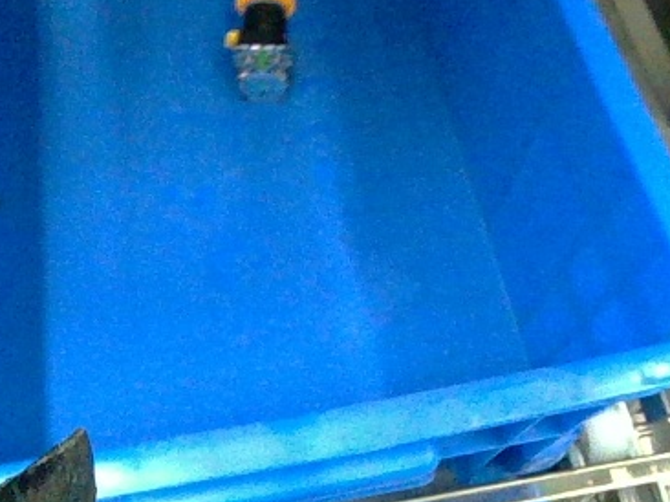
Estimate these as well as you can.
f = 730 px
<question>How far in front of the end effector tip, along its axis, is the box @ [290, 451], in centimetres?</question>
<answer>9.9 centimetres</answer>
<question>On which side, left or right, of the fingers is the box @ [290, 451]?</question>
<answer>left</answer>
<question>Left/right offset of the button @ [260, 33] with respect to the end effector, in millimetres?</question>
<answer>52 millimetres left</answer>
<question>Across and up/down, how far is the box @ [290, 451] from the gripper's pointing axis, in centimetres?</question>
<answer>1.9 centimetres left, then 8.7 centimetres down</answer>
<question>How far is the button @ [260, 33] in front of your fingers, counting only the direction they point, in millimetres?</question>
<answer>430 millimetres</answer>
